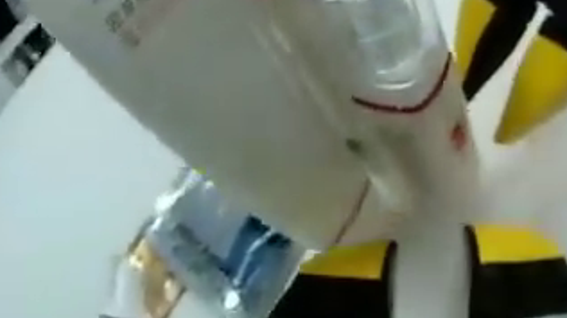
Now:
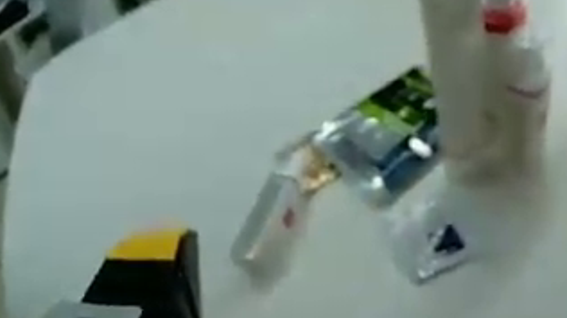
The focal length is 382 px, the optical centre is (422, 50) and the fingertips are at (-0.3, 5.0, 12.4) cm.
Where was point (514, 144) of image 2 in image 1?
[414, 189]
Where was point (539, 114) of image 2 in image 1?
[448, 124]
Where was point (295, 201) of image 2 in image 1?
out of view
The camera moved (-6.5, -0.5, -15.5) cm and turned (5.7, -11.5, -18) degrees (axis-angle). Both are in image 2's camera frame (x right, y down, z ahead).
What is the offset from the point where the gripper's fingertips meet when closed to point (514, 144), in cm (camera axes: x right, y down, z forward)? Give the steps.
In image 1: (414, 189)
Lens distortion: small
Corrected for the turn = (414, 189) rotated by (-5.7, 11.5, 18) degrees = (440, 236)
Disparity in y = 236 - 144 = 92 px
Pixels from centre = 236 - 50 = 186 px
Depth = (focal length × move down - pixels from centre × move ahead) / disparity = (382 × (-0.5) - 186 × (-15.5)) / 92 = (-191 - (-2883)) / 92 = 2692 / 92 = 29.3 cm
Right of the camera ≈ 7.3 cm
Down from the camera ≈ 7.5 cm
Offset = (right, down, depth) - fingertips = (7.3, 7.5, 29.3) - (-0.3, 5.0, 12.4) = (7.6, 2.5, 16.9) cm
If I closed now, would that point be between the fingertips? no
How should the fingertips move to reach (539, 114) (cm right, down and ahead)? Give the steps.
In image 1: (448, 124)
Lens distortion: small
Corrected for the turn = (448, 124) rotated by (-5.7, 11.5, 18) degrees = (496, 184)
Disparity in y = 184 - 114 = 70 px
Pixels from centre = 184 - 50 = 134 px
Depth = (focal length × move down - pixels from centre × move ahead) / disparity = (382 × (-0.5) - 134 × (-15.5)) / 70 = (-191 - (-2077)) / 70 = 1886 / 70 = 26.9 cm
Right of the camera ≈ 8.6 cm
Down from the camera ≈ 4.7 cm
Offset = (right, down, depth) - fingertips = (8.6, 4.7, 26.9) - (-0.3, 5.0, 12.4) = (8.9, -0.3, 14.5) cm
If I closed now, would that point be between the fingertips? no
